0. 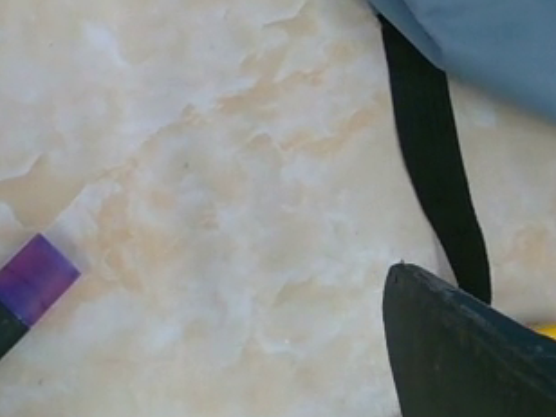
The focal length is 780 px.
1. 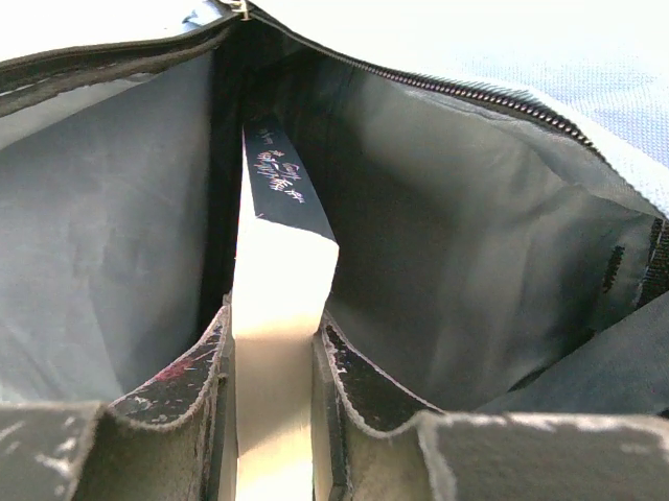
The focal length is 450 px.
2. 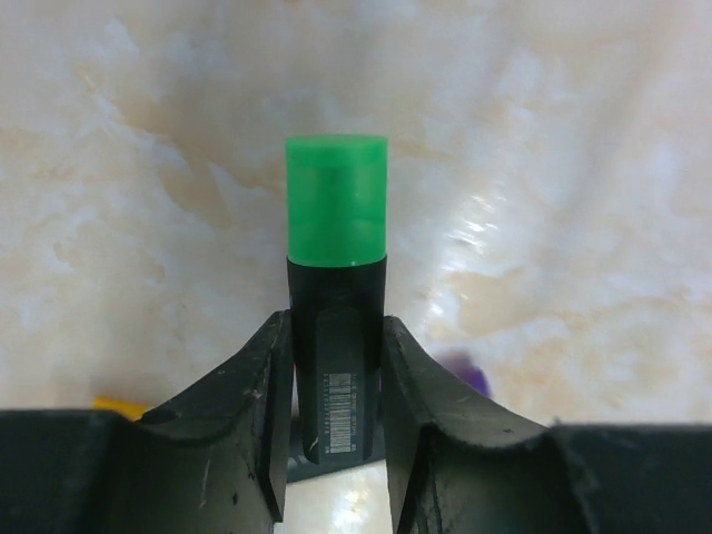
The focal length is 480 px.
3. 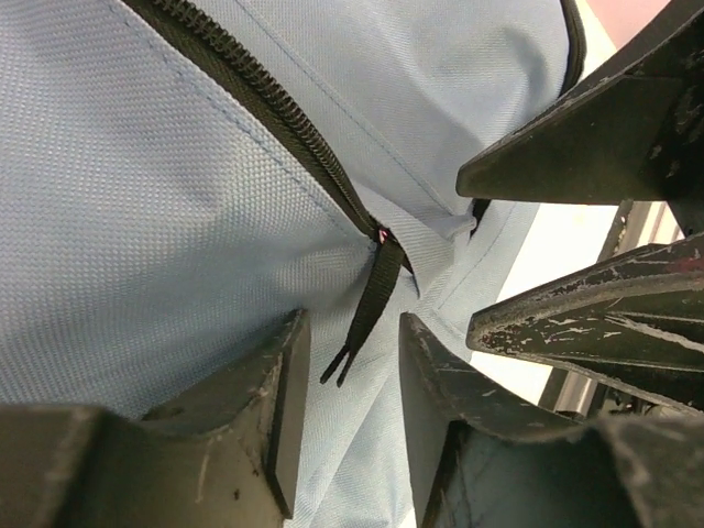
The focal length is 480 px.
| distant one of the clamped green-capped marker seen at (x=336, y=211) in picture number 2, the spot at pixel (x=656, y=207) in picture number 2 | the spot at pixel (x=656, y=207) in picture number 2 |
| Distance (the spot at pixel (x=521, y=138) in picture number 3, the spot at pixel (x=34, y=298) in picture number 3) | 14.7 cm |
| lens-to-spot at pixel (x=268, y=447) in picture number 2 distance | 8.5 cm |
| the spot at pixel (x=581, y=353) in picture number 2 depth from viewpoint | 19.9 cm |
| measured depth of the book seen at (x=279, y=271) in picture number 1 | 10.6 cm |
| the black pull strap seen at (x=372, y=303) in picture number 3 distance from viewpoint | 14.1 cm |
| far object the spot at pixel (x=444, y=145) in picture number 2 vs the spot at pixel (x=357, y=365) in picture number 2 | the spot at pixel (x=444, y=145) in picture number 2 |
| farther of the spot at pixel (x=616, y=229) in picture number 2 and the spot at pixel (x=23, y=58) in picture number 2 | the spot at pixel (x=616, y=229) in picture number 2 |
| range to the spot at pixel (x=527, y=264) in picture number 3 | 34.8 cm |
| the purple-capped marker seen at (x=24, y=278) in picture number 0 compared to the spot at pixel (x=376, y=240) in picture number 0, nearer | the purple-capped marker seen at (x=24, y=278) in picture number 0 |
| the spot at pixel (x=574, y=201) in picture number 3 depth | 17.9 cm |
